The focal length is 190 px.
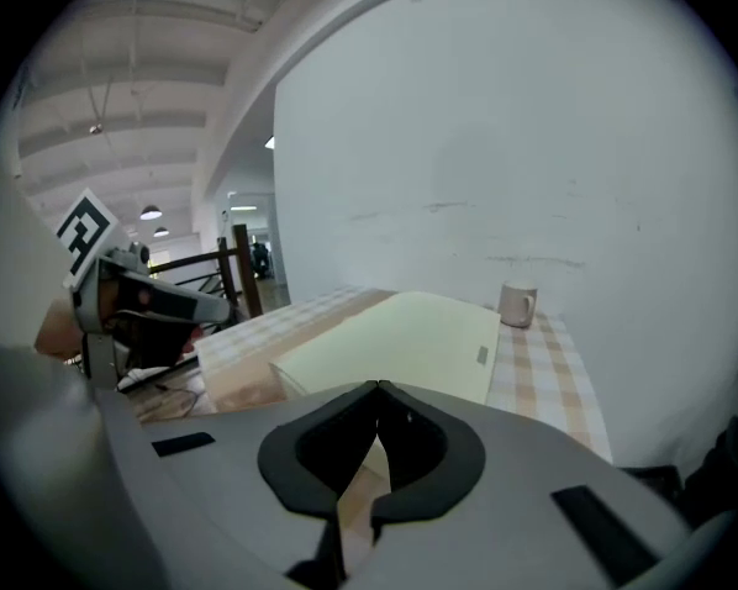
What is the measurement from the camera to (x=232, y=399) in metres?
0.235

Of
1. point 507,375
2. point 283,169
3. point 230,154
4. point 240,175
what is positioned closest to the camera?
point 507,375

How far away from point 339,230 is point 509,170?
2.098ft

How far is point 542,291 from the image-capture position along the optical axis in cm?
38.3

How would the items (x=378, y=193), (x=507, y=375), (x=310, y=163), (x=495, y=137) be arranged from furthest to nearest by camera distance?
1. (x=310, y=163)
2. (x=378, y=193)
3. (x=495, y=137)
4. (x=507, y=375)

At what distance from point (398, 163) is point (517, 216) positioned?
0.397 meters

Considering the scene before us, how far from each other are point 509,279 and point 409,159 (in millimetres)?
469

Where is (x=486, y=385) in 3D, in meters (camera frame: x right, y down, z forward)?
(0.122, 0.096, 0.164)

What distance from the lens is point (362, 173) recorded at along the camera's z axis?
2.043 feet

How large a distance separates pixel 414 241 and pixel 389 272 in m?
0.149

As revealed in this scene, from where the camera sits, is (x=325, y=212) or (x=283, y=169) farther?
(x=283, y=169)

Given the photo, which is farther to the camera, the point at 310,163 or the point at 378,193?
the point at 310,163

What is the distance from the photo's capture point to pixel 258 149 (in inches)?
125.77

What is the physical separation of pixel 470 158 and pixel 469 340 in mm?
481

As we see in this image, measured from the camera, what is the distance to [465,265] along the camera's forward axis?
50.2cm

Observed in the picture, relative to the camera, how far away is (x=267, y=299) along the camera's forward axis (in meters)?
3.798

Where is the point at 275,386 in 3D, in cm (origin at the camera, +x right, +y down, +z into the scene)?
(-15.0, 14.7, 26.6)

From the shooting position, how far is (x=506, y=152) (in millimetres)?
336

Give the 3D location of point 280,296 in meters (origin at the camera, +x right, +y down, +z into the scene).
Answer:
(-1.915, 0.044, 3.850)

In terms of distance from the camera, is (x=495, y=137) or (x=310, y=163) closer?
(x=495, y=137)

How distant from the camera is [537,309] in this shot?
0.399 metres

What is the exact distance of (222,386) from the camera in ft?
0.851

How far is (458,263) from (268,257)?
222.71 inches
